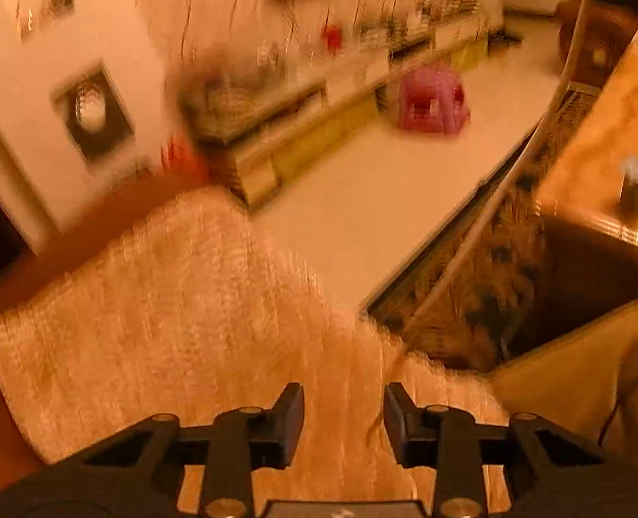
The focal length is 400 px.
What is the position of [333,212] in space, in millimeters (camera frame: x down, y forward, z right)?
(-180, 1529, 55)

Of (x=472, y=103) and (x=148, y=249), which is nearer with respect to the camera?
(x=148, y=249)

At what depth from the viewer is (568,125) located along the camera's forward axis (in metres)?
1.567

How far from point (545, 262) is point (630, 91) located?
65.3 centimetres

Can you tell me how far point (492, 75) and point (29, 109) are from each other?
2506 millimetres

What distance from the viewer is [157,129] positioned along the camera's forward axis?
1543mm

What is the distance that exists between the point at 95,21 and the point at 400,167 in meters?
1.415

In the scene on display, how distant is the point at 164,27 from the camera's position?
4.715 feet

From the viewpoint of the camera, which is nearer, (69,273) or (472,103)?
(69,273)

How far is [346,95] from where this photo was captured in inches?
71.43

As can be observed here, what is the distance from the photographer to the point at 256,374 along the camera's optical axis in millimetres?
567

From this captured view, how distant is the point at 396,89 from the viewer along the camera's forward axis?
6.470 ft

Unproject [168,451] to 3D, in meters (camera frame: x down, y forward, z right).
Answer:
(0.042, 0.077, -0.034)

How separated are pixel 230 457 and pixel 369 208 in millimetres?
1438

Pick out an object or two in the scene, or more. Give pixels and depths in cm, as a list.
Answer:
- pale floor [384, 201]: 147.9 cm
- pink stool [432, 101]: 168.6 cm
- glossy marbled table [627, 135]: 61.3 cm
- sofa seat [167, 309]: 59.7 cm
- long low cabinet [286, 123]: 167.1 cm

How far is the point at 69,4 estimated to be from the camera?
1085mm

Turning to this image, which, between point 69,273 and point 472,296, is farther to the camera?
point 472,296

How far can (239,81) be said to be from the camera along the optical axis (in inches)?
61.15
